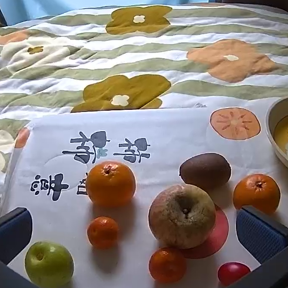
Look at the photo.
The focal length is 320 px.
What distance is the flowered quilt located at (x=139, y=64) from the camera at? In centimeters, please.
~102 centimeters
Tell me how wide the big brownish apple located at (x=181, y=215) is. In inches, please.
~3 inches
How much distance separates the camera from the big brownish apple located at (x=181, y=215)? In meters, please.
~0.32 meters
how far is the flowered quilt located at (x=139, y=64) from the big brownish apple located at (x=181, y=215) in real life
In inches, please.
~30 inches
